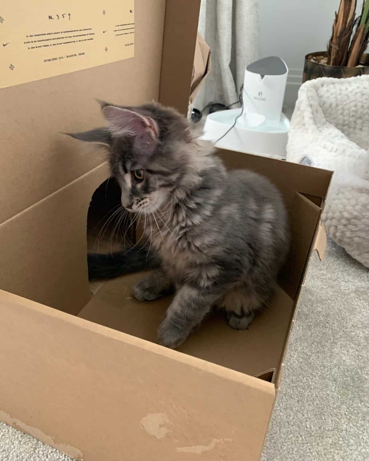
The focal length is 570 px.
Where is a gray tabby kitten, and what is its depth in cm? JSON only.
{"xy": [191, 221], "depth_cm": 65.2}
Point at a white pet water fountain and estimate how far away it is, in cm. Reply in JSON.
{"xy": [255, 113], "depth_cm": 123.8}
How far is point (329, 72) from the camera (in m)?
1.275
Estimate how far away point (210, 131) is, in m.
1.229
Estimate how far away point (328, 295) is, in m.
0.821
